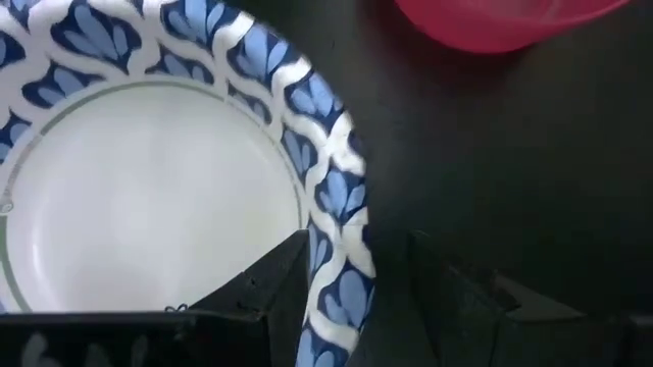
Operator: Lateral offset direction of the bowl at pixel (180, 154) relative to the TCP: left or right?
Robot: Left, as far as I can tell.
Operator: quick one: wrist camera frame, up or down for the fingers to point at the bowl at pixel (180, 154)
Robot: That's a move up.
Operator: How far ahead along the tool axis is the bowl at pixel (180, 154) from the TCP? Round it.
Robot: I'd say 2 in.
